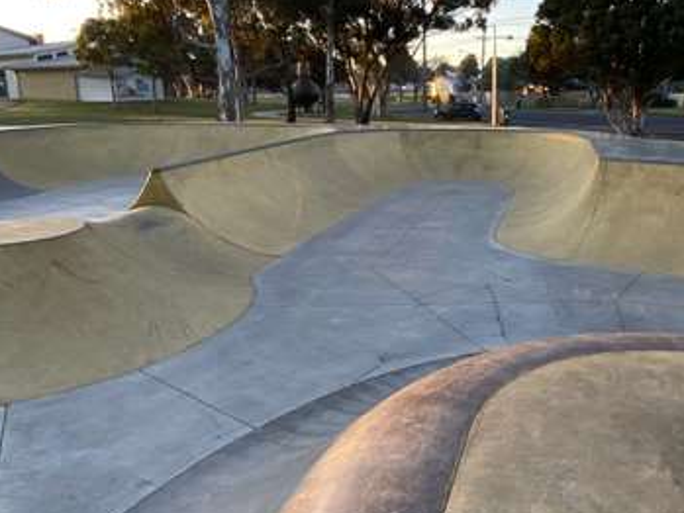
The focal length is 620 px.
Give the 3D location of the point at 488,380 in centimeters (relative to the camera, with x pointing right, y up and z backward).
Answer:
(97, -79, -390)

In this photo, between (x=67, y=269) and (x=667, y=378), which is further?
(x=67, y=269)

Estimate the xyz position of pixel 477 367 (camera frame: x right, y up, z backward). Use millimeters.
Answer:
(954, -750, -4160)

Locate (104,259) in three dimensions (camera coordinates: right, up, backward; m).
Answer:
(-2.66, -0.01, -8.31)

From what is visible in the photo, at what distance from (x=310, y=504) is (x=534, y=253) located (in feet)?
24.7

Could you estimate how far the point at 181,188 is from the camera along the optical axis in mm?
11280

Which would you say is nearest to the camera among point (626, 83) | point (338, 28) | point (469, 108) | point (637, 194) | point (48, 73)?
point (637, 194)

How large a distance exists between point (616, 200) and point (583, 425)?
7791 mm

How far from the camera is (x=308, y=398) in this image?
5926mm

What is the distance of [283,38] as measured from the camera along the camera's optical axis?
34739 millimetres

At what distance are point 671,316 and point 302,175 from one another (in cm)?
919

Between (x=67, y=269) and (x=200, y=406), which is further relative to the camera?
(x=67, y=269)

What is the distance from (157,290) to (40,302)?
1.23 m

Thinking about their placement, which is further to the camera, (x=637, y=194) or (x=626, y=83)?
(x=626, y=83)

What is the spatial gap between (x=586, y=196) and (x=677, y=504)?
887cm

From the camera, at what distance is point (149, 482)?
491cm

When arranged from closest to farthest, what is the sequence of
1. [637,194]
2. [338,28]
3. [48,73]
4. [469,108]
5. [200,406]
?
[200,406], [637,194], [338,28], [469,108], [48,73]

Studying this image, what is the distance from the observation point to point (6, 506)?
4.81 m

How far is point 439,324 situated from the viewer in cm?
727

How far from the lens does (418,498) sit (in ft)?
9.23

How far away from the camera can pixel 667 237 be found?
906cm

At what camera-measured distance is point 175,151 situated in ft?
69.7

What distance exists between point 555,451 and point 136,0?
1491 inches
